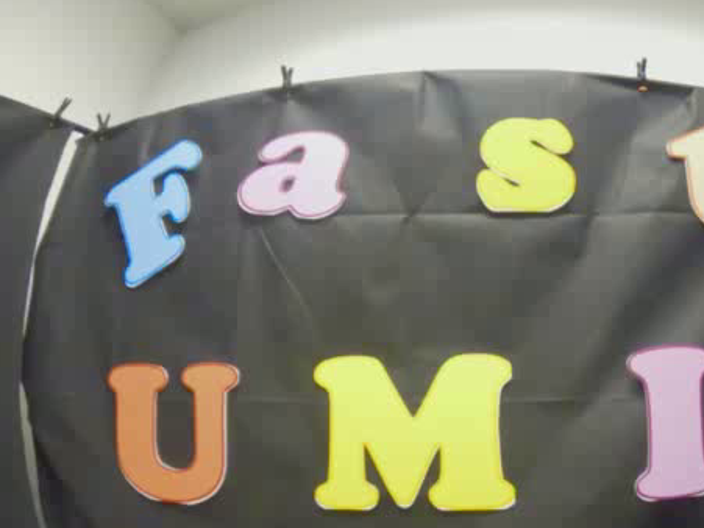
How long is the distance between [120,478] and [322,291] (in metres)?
0.63

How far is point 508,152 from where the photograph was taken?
95.8cm

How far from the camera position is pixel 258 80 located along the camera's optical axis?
1249mm

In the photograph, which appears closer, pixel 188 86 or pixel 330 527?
pixel 330 527

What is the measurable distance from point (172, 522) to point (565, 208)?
1046mm

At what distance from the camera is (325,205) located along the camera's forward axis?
3.352 ft

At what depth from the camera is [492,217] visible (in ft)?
3.02

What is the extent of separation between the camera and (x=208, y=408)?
0.93 m

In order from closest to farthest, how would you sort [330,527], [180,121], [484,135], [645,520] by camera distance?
[645,520], [330,527], [484,135], [180,121]

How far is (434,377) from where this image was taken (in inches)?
33.33

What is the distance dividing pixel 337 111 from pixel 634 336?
0.84 meters

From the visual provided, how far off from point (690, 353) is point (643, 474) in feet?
0.84

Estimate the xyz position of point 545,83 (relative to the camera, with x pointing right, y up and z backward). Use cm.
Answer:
(37.6, 48.3, -100.0)

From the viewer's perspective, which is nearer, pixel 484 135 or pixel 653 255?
pixel 653 255

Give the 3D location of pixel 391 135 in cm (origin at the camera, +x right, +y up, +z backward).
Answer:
(6.2, 31.5, -104.4)

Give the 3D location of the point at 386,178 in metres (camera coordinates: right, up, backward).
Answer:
(0.059, 0.198, -1.012)

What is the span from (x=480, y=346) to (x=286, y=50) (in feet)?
3.48

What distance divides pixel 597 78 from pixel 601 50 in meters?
0.12

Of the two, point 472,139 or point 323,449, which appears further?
point 472,139

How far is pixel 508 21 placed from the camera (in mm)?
1114

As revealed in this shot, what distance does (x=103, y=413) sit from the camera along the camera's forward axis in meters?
0.98

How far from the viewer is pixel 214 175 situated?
1.14 metres

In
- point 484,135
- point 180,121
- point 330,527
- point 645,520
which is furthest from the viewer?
point 180,121
